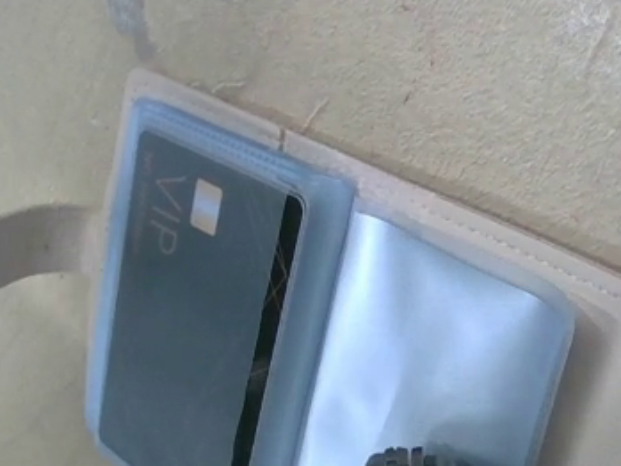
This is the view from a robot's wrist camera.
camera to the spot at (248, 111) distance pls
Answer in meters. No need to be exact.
Approximately 0.19 meters.
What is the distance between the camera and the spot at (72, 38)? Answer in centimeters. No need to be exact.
Maybe 24 centimeters.
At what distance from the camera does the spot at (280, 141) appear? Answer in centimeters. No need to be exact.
Estimated at 18 centimeters.
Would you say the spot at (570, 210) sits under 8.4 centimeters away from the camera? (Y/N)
N
